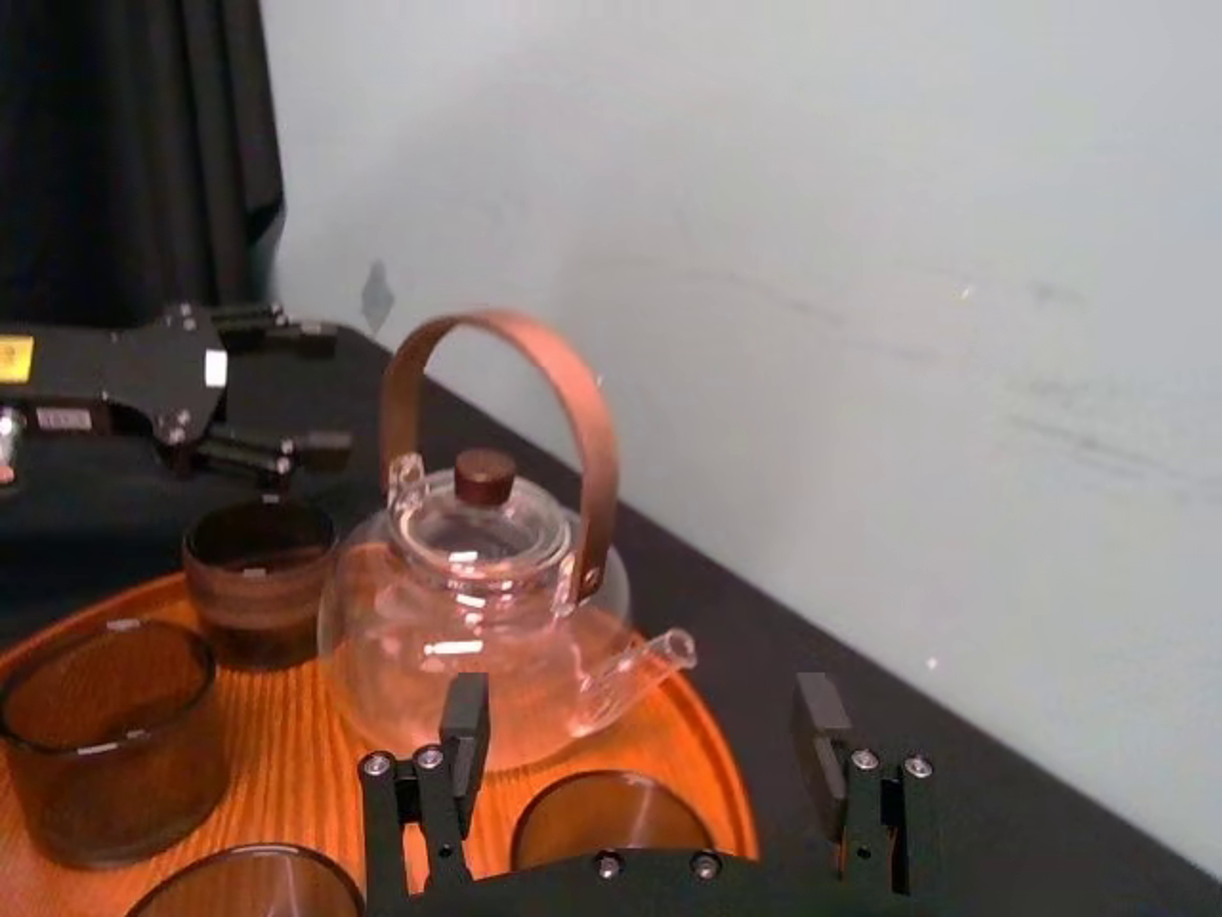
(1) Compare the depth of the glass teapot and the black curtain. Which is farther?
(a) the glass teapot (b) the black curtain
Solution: (b)
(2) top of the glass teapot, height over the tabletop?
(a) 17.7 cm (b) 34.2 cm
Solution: (a)
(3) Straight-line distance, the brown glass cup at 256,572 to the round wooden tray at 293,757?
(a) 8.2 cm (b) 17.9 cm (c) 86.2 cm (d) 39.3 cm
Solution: (a)
